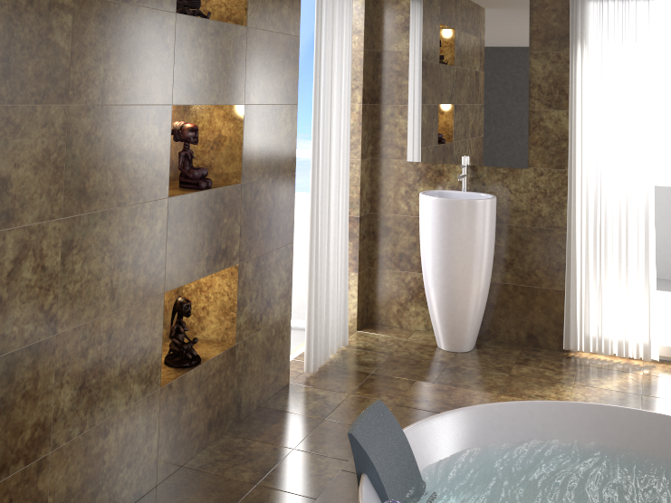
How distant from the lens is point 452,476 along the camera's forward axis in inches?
127

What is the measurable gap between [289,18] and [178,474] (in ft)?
6.84

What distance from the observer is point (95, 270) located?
2710 mm

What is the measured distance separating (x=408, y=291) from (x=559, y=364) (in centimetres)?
102

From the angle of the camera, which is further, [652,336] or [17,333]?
[652,336]

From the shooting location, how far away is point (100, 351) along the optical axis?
2.81 m

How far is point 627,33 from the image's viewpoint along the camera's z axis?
176 inches

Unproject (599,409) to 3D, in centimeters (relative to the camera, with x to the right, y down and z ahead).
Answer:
(111, 63, 360)

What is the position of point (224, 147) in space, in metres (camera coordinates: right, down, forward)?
(-0.51, -0.46, 3.59)

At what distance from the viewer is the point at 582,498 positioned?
10.2ft

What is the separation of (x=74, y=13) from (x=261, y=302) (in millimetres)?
1869

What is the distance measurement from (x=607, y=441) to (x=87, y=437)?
207 centimetres

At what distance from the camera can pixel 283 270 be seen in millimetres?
4120

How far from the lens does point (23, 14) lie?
2200 millimetres

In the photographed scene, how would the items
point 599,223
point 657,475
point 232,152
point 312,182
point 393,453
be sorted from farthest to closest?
point 599,223 → point 312,182 → point 232,152 → point 657,475 → point 393,453

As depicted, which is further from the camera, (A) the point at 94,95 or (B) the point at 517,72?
(B) the point at 517,72

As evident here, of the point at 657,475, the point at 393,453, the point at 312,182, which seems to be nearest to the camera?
the point at 393,453

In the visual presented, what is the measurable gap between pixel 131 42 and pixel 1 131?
2.16 feet

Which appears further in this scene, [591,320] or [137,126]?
[591,320]

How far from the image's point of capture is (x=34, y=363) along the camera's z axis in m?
2.51

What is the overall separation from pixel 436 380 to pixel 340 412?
0.68m

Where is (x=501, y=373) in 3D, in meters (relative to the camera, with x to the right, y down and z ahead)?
(0.90, 0.63, 4.59)

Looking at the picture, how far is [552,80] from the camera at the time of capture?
470cm
